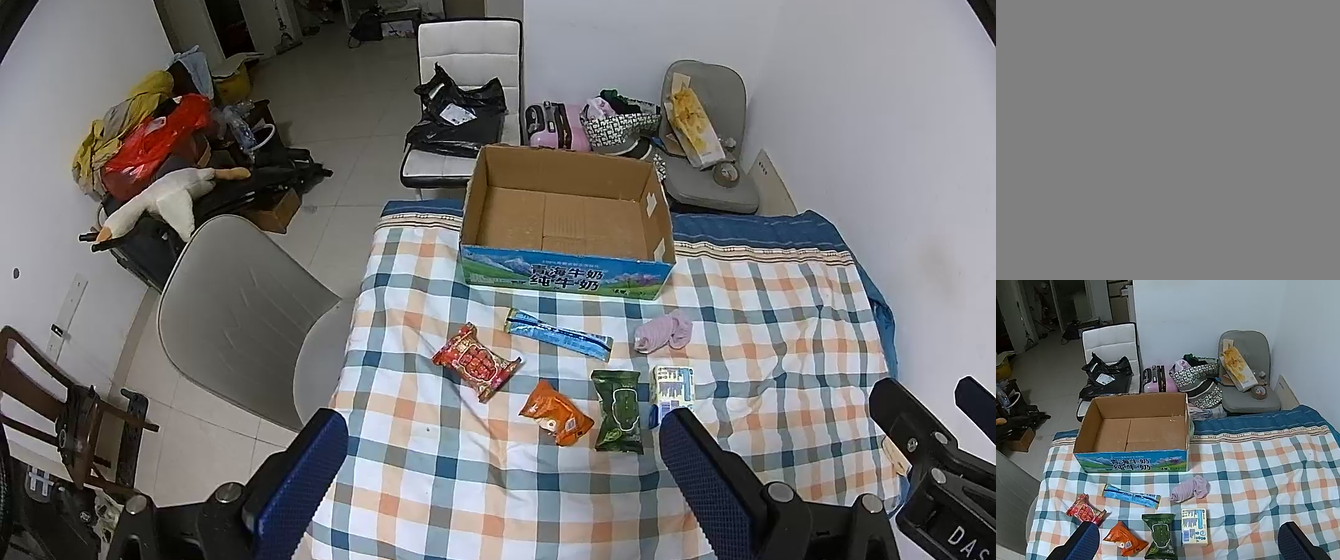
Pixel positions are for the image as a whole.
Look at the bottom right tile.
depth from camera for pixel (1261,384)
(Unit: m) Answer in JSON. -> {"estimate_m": 1.392}
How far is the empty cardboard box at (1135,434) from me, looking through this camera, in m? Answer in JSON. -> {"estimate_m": 0.747}
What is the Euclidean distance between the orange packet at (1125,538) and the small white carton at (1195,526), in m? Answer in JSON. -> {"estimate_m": 0.174}
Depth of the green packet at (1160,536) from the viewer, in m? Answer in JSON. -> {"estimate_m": 0.452}
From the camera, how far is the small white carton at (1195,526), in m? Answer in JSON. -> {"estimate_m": 0.466}
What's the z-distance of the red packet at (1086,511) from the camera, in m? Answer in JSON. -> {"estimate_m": 0.522}
